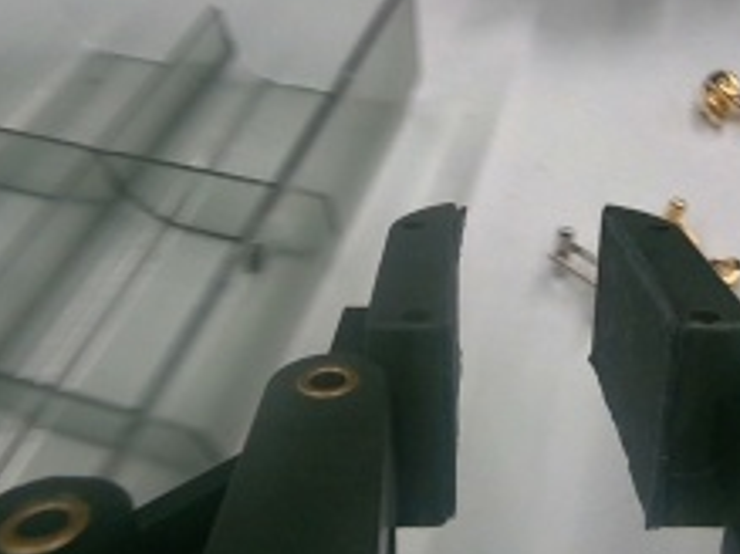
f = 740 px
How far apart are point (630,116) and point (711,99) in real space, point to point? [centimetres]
about 2 centimetres
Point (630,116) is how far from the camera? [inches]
about 8 inches
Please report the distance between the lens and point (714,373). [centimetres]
about 7 centimetres
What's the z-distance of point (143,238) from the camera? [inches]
about 8 inches
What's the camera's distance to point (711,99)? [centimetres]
about 19 centimetres
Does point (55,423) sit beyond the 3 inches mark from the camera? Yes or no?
yes
